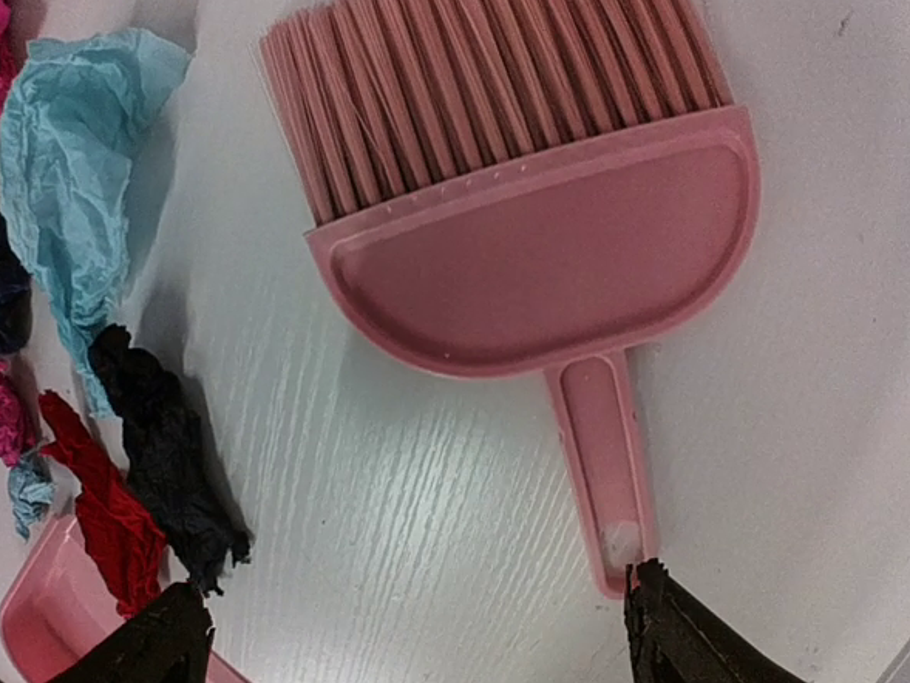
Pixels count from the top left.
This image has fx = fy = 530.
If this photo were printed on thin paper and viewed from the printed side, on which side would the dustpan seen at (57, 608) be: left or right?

Left

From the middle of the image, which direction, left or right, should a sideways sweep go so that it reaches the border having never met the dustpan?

Right

